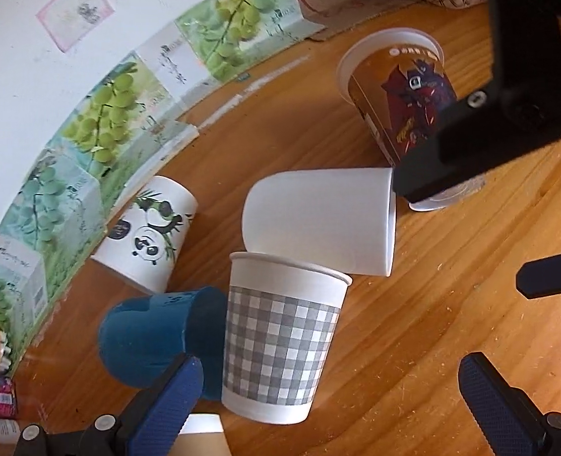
- Going by depth from the camera, is the panda cup near (148, 242) the nearer one relative to the wooden table near (428, 383)? (yes/no)
- No
- Going by depth from the camera, is the plain white cup near (321, 219) the nearer one relative to the grey checked cup near (279, 348)? (yes/no)
- No
- Going by depth from the camera, is pixel (365, 287) the nearer one relative to the blue cup near (156, 333)? (yes/no)
- No
- Going by depth from the camera, is pixel (560, 182) the nearer one relative to pixel (238, 348)? (yes/no)
- No
- Going by depth from the camera, is pixel (517, 107) the nearer one relative to pixel (473, 302)? (yes/no)
- Yes
- Going by depth from the camera, is pixel (393, 60) the nearer one relative to pixel (248, 321)? (yes/no)
- No
